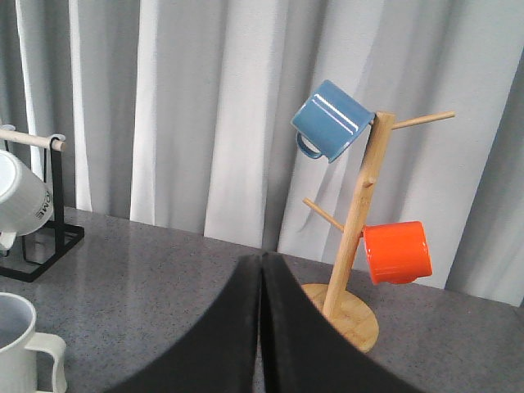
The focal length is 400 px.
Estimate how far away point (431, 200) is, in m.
0.608
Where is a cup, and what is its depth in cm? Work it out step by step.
Location: (332, 119)
Endpoints: (304, 105), (351, 143)
Apparent span = sqrt((351 - 304)^2 + (143 - 105)^2) = 60 px
Actual span ≈ 6.6 cm
Depth = focal length * actual span / apparent span = 400 * 6.6 / 60 = 44.0 cm
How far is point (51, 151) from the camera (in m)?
0.527
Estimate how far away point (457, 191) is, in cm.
59.1
